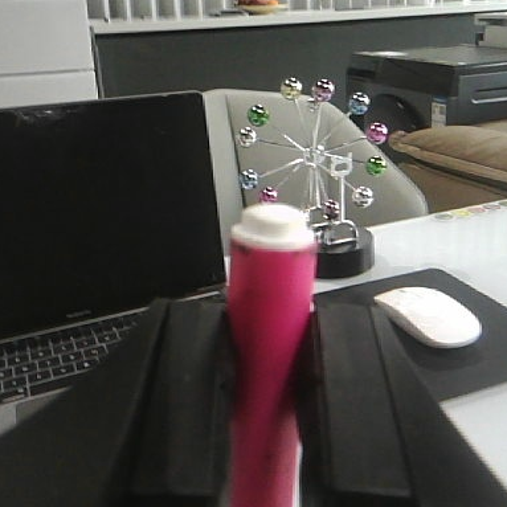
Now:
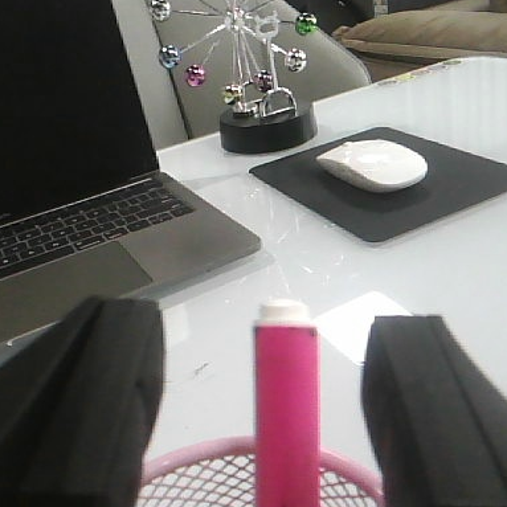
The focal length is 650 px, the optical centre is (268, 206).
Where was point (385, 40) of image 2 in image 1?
[441, 151]
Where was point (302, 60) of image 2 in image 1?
[369, 197]
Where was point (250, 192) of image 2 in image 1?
hidden
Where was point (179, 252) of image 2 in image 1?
hidden
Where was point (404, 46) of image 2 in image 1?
[458, 161]
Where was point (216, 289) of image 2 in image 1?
hidden
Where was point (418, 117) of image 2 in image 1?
[472, 262]
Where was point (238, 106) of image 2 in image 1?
hidden
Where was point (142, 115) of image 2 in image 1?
[219, 233]
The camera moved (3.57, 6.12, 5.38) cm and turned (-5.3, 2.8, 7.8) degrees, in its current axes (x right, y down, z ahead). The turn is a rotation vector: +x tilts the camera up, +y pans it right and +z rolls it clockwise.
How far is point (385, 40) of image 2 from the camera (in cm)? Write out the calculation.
In image 1: (441, 151)
Lens distortion: small
Corrected for the turn = (441, 151) rotated by (5.3, -2.8, -7.8) degrees = (396, 70)
Disparity in y = 70 - 40 = 30 px
Pixels from centre = 70 - 206 = -136 px
Depth = (focal length * move down - pixels from centre * move ahead) / disparity = (650 * 6.12 - (-136) * 5.38) / 30 = (3978 - (-731.68)) / 30 = 4709.68 / 30 = 157.0 cm
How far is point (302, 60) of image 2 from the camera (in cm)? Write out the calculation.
In image 1: (369, 197)
Lens distortion: small
Corrected for the turn = (369, 197) rotated by (5.3, -2.8, -7.8) degrees = (331, 126)
Disparity in y = 126 - 60 = 66 px
Pixels from centre = 126 - 206 = -80 px
Depth = (focal length * move down - pixels from centre * move ahead) / disparity = (650 * 6.12 - (-80) * 5.38) / 66 = (3978 - (-430.4)) / 66 = 4408.4 / 66 = 66.8 cm
